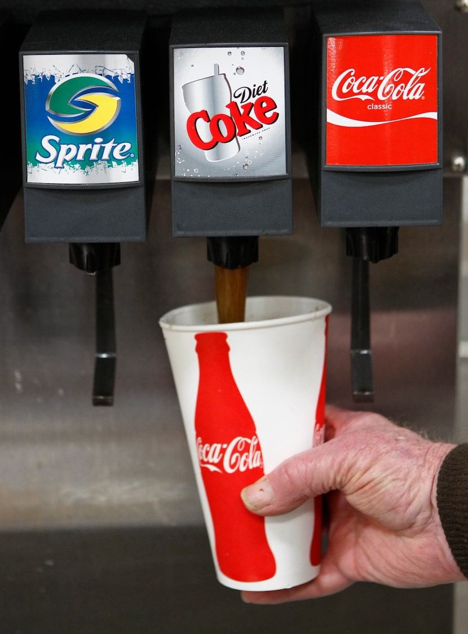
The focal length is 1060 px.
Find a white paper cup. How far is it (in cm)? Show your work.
Position in the image: (253, 428)
Edge pixels: (248, 298), (260, 588)
Size in pixels = √((260 − 248)² + (588 − 298)²) = 290 px
True size ≈ 16.5 cm
Depth = focal length × true size / size in pixels = 1060 × 16.5 / 290 = 60.3 cm
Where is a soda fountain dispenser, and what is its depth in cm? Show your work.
Position in the image: (86, 150)
Edge pixels: (76, 14), (102, 404)
Size in pixels = √((102 − 76)² + (404 − 14)²) = 391 px
True size ≈ 19.5 cm
Depth = focal length × true size / size in pixels = 1060 × 19.5 / 391 = 52.9 cm
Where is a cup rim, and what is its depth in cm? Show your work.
Position in the image: (247, 325)
Edge pixels: (159, 322), (330, 307)
Size in pixels = √((330 − 159)² + (322 − 307)²) = 172 px
True size ≈ 9.7 cm
Depth = focal length × true size / size in pixels = 1060 × 9.7 / 172 = 59.8 cm
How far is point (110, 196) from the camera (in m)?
0.53
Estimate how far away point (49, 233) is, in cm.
53.6
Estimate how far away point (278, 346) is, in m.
0.59
